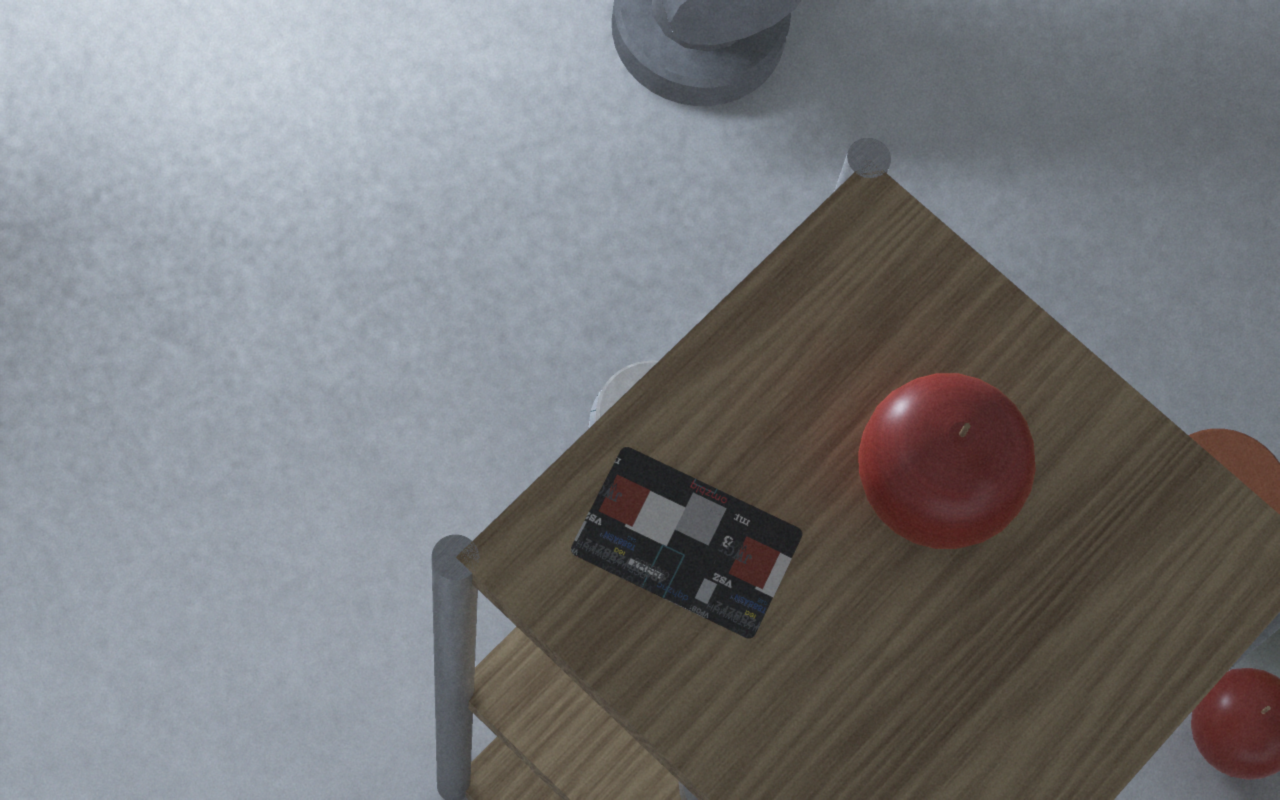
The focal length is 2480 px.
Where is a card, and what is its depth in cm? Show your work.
Pixel: (687, 542)
Opposite edges: (596, 498), (777, 585)
Apparent size = sqrt((777 - 596)^2 + (585 - 498)^2) = 201 px
Real size: about 8.5 cm
Depth = focal length * real size / apparent size = 2480 * 8.5 / 201 = 104.9 cm
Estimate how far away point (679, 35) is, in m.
1.571
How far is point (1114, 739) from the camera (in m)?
1.038
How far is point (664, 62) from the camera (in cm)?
163.4
